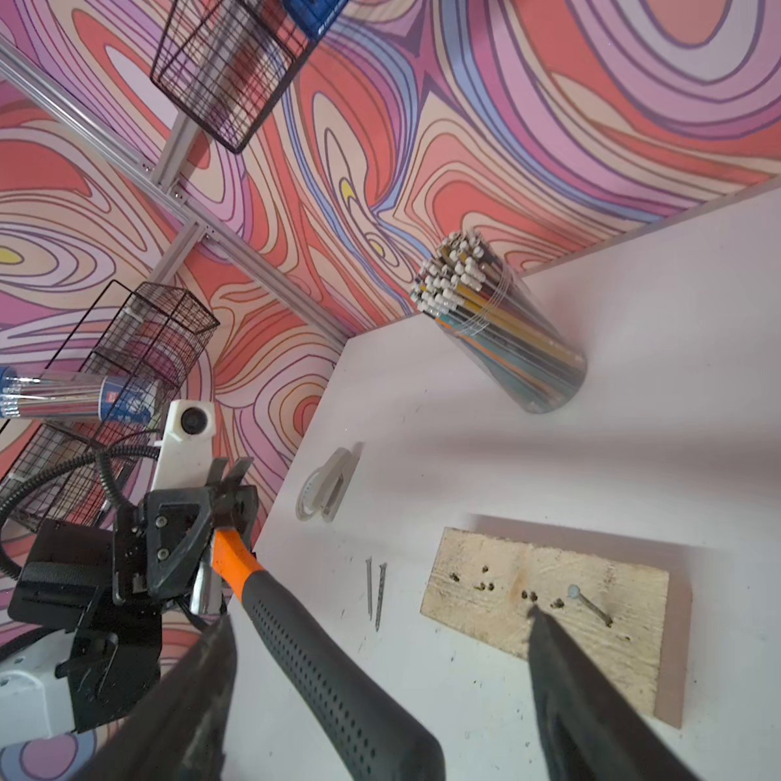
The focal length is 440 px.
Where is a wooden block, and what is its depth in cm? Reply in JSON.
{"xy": [625, 589], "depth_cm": 29.3}
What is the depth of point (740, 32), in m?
0.36
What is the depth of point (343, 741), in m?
0.14
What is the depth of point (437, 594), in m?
0.41
